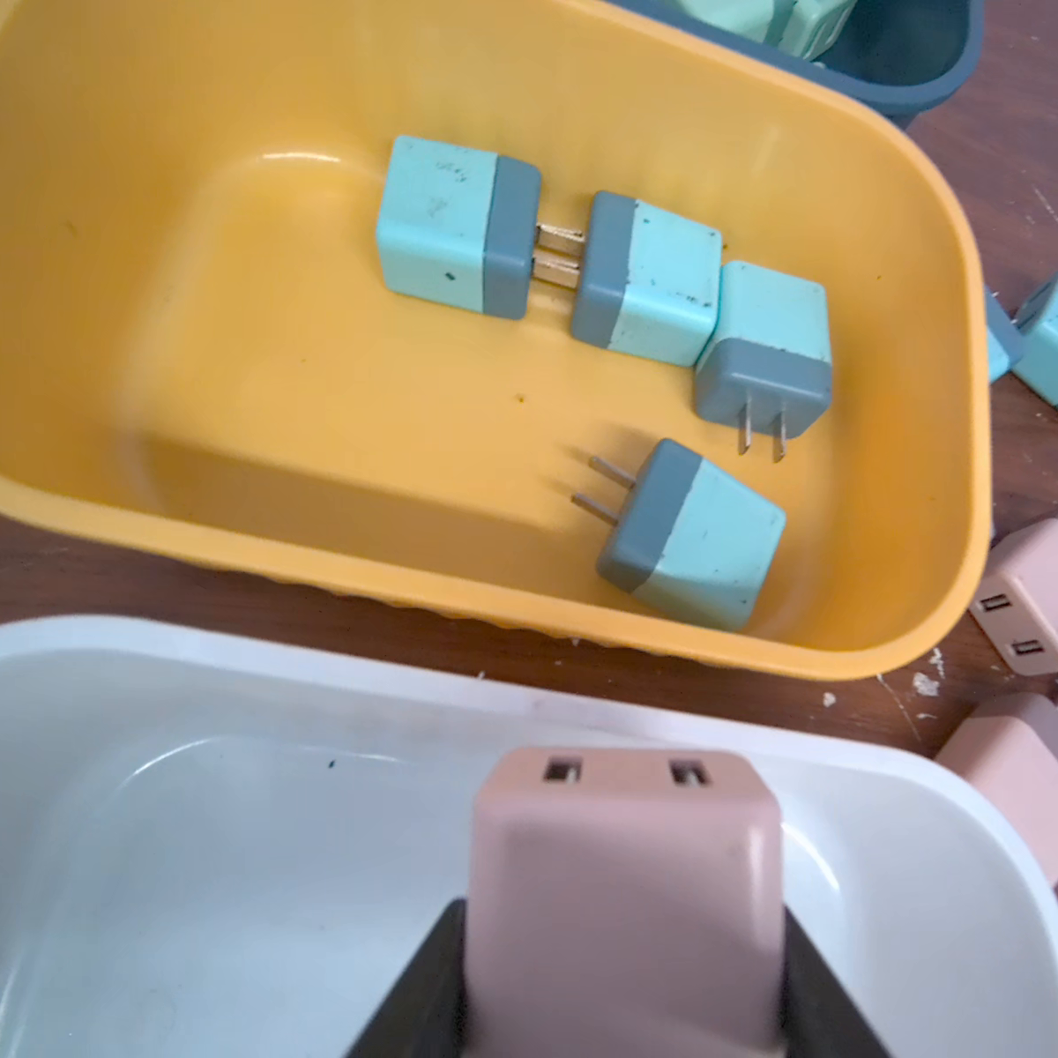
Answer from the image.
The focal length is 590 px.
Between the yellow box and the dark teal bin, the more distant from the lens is the dark teal bin.
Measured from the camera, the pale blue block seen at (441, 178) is 7.2in away.
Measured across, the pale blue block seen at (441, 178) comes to 1.2in.
